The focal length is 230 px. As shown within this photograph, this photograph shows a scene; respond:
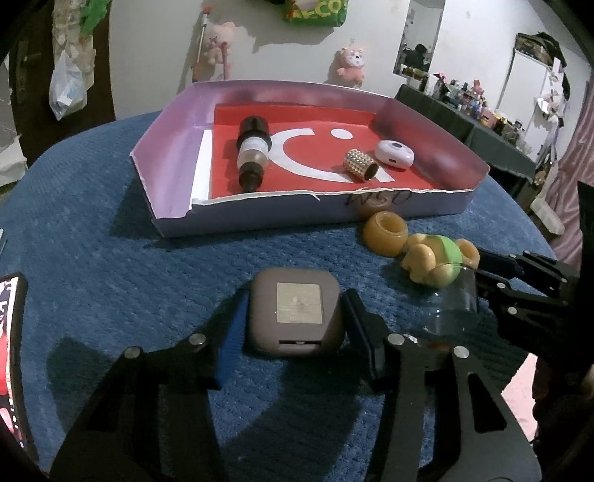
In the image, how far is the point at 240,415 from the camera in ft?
0.269

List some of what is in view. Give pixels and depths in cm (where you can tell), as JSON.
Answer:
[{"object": "dark-capped bottle", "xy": [253, 152], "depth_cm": 19.1}, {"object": "shallow lilac box", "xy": [174, 224], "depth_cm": 12.9}, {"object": "phone", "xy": [13, 349]}, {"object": "white round case", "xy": [394, 154], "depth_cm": 24.4}, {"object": "grey square case", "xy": [294, 309], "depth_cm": 10.7}, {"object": "studded gold tube", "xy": [361, 166], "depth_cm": 21.3}]

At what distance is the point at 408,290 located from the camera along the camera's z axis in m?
0.143

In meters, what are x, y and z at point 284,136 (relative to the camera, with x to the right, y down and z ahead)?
(-0.014, -0.130, 0.278)

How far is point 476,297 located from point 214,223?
17.3 cm

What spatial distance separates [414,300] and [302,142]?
0.223 meters

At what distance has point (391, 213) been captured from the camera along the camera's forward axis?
0.170 meters

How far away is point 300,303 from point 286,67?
1.363 metres

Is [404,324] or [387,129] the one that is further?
[387,129]

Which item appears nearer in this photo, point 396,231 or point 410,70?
point 396,231

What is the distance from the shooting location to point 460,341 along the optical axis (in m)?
0.116

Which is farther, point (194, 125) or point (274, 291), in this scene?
point (194, 125)

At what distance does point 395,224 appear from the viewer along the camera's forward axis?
0.164 metres

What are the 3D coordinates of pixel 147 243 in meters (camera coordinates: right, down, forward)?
(-0.106, 0.005, 0.141)

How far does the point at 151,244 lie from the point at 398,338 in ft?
0.523

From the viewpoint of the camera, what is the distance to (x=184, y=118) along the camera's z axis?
0.225 metres

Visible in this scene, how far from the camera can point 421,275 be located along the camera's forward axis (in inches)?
5.28

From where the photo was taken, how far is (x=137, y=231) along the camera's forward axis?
146 mm
